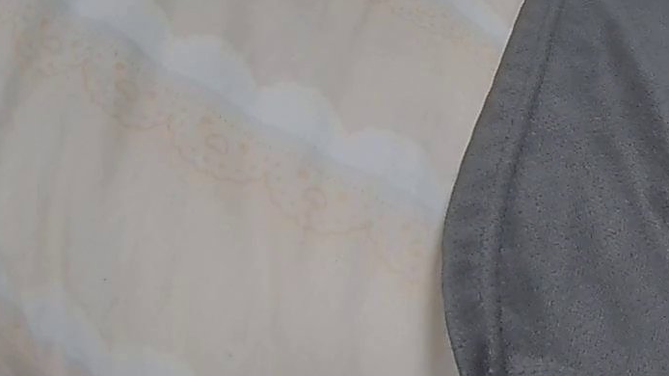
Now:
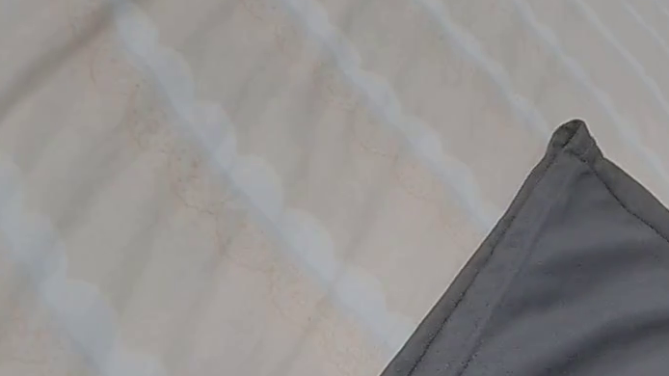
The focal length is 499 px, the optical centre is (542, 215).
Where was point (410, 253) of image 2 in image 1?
out of view
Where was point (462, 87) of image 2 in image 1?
out of view
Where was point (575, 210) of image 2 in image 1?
out of view
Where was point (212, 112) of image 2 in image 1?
out of view
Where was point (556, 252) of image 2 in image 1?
out of view
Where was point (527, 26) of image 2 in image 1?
out of view
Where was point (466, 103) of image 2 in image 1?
out of view
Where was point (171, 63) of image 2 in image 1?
out of view
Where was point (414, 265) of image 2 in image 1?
out of view
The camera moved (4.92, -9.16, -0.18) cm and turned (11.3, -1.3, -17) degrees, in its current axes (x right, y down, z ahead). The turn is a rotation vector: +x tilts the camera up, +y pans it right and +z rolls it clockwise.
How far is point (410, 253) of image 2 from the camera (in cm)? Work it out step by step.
Same point in image 1: out of view, so can't triangulate
Depth by eye: about 20.3 cm
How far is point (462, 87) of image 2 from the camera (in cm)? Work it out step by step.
Same point in image 1: out of view, so can't triangulate
Depth by eye: about 26.3 cm
